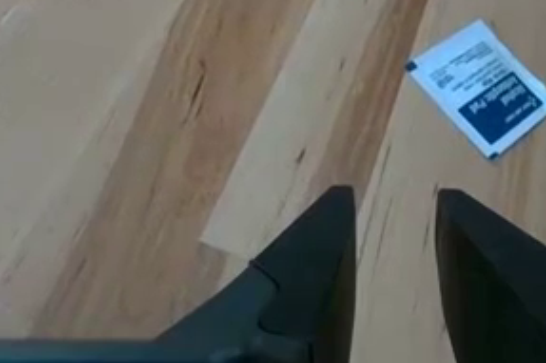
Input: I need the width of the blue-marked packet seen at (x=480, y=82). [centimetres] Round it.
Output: 5 cm.
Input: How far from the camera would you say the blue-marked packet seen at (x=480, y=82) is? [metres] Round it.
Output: 0.25 m.
